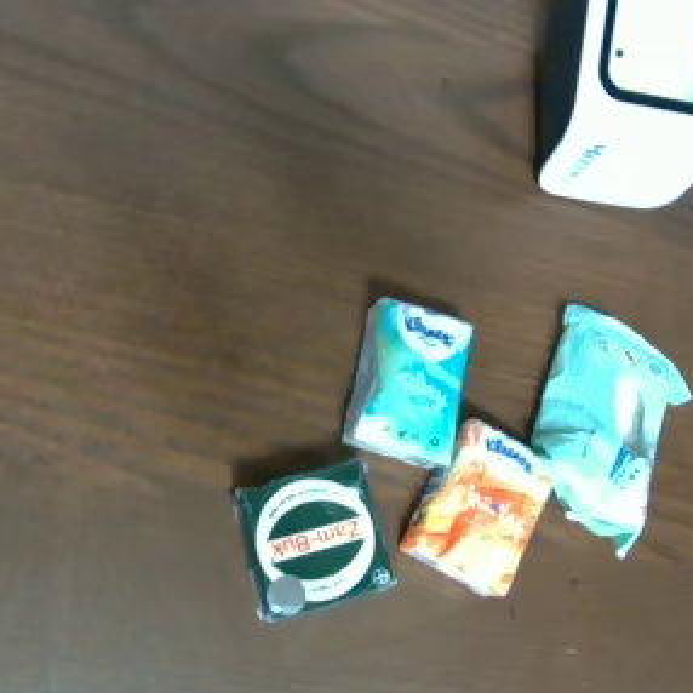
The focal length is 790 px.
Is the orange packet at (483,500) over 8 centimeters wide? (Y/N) N
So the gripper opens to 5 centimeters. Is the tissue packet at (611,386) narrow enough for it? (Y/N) N
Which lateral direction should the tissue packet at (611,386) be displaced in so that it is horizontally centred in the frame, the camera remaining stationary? Left
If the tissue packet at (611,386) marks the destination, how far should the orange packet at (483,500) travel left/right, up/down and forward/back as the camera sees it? 7.0 centimeters to the right, then 5.6 centimeters up, then 2.4 centimeters forward
